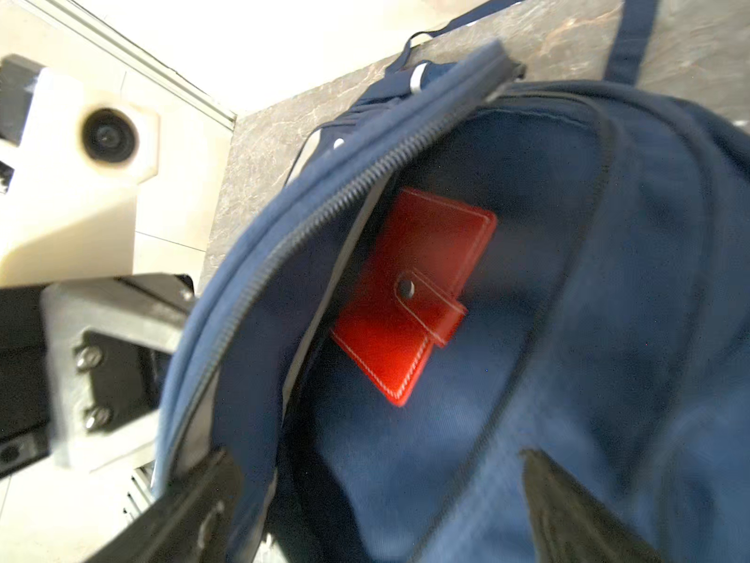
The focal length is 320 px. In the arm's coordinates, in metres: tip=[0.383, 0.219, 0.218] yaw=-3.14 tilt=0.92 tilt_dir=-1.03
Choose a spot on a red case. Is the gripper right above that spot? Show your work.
Red case: pixel (403, 313)
Spot straight below the gripper: (528, 413)
Offset right in the picture ~ -0.037 m
Offset up in the picture ~ 0.058 m
Picture right, in the arm's axes = (cos(yaw), sin(yaw)) = (cos(-3.14), sin(-3.14)) = (-1.000, -0.002)
Picture up, in the arm's axes = (-sin(yaw), cos(yaw)) = (0.002, -1.000)
Move = offset right * picture right + offset up * picture up = -0.037 * (-1.000, -0.002) + 0.058 * (0.002, -1.000) = (0.037, -0.058) m
Target = tip + move = (0.383, 0.219) + (0.037, -0.058) = (0.420, 0.161) m
Distance to move = sqrt(0.037**2 + (-0.058)**2) = 0.069 m
Lined up (within 0.02 m)? 0.069 >= 0.02, so no
